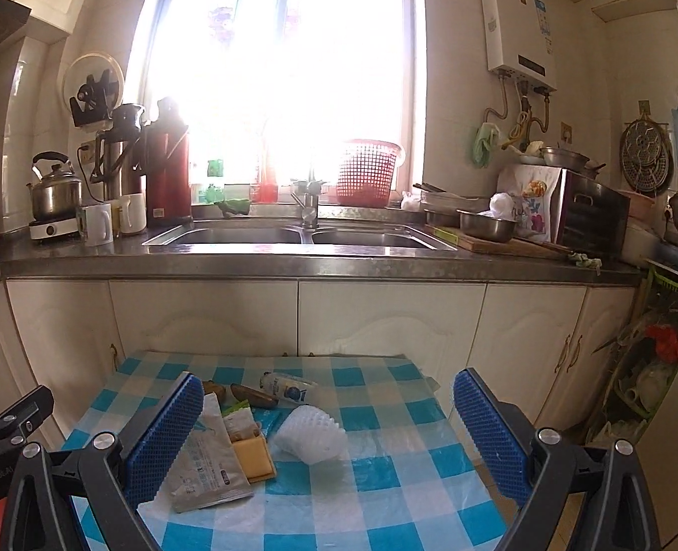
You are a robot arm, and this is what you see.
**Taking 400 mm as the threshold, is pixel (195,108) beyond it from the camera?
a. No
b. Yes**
b

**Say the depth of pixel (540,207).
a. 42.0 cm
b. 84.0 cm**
b

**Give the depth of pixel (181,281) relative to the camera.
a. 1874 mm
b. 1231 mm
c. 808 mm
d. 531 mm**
d

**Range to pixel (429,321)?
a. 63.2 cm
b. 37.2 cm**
a

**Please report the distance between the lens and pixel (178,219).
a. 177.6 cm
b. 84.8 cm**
b

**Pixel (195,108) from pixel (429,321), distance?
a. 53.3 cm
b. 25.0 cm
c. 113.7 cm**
c

